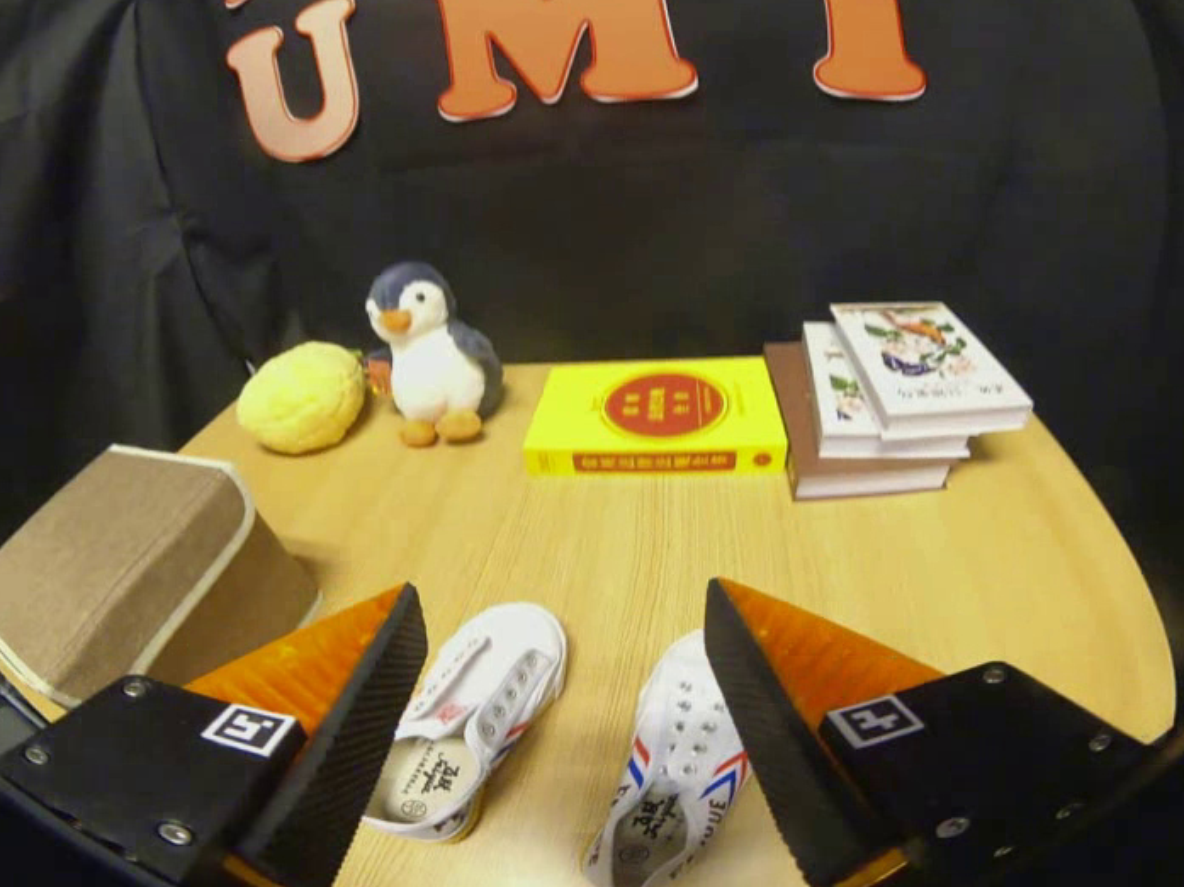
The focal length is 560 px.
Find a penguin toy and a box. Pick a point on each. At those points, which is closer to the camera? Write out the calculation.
Penguin toy: pixel (449, 379), depth ≈ 64.8 cm
Box: pixel (637, 417), depth ≈ 58.7 cm
Comparison: 58.7 < 64.8
Closer to the camera: box
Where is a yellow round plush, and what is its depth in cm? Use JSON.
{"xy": [298, 408], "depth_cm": 63.0}
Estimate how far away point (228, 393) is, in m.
1.093
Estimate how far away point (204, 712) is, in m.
0.062
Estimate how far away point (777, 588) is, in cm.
39.1
